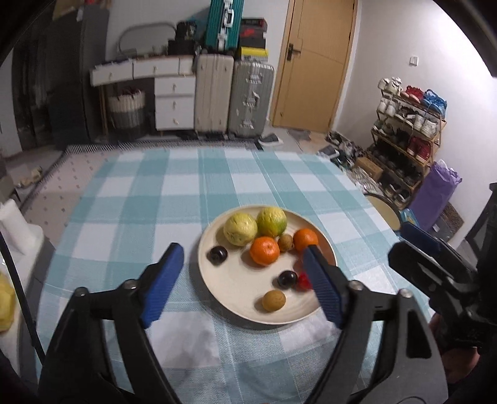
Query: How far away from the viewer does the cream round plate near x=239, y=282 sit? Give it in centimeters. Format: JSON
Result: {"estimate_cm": 24.4}
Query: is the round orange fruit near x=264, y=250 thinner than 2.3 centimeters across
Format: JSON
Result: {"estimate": false}
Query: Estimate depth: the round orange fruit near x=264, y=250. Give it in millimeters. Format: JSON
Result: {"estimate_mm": 258}
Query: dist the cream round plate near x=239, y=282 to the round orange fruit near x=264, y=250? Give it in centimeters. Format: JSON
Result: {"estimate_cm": 5.8}
